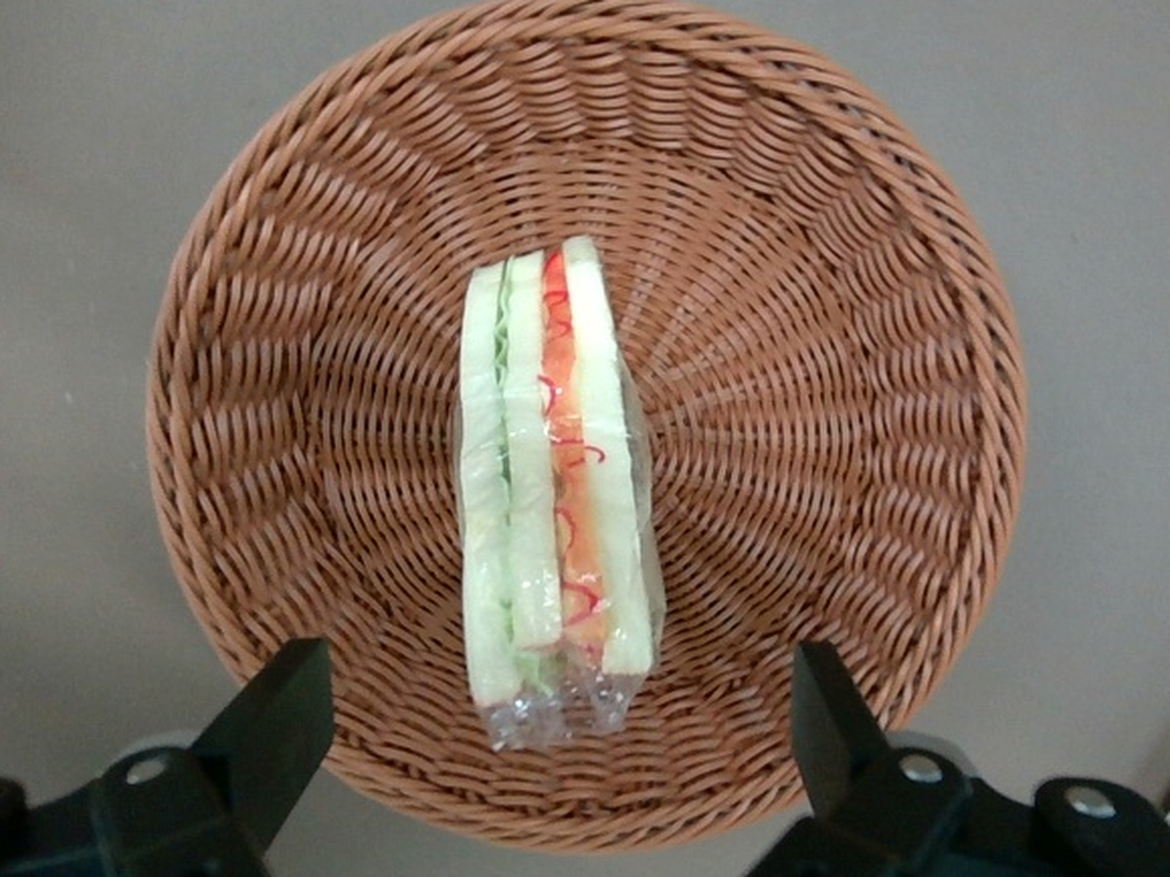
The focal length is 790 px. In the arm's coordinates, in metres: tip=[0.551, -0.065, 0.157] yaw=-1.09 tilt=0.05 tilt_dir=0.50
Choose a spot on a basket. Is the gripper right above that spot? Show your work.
Basket: pixel (815, 326)
Where the gripper would land: (577, 594)
Offset right in the image: about 0.085 m
Offset up in the image: about 0.063 m
Image right, in the arm's axes = (cos(yaw), sin(yaw)) = (cos(-1.09), sin(-1.09)) = (0.462, -0.887)
Image up, in the arm's axes = (-sin(yaw), cos(yaw)) = (0.887, 0.462)
Move = offset right * image right + offset up * image up = 0.085 * (0.462, -0.887) + 0.063 * (0.887, 0.462) = (0.095, -0.046) m
Goal = tip + move = (0.551, -0.065) + (0.095, -0.046) = (0.646, -0.111) m
Length of the move = sqrt(0.095^2 + (-0.046)^2) = 0.106 m
Lined up (within 0.02 m)? 0.106 >= 0.02, so no
